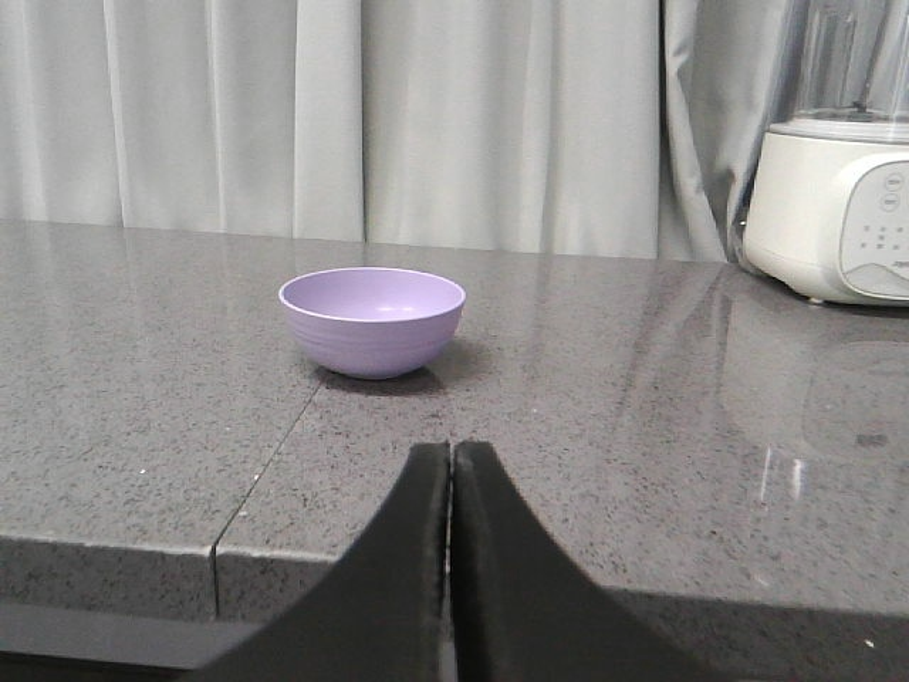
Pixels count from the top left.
the bowl at pixel x=371, y=323 left-right offset from the jaws = 49 millimetres to the left
fingertip approach distance the bowl at pixel x=371, y=323 = 318 millimetres
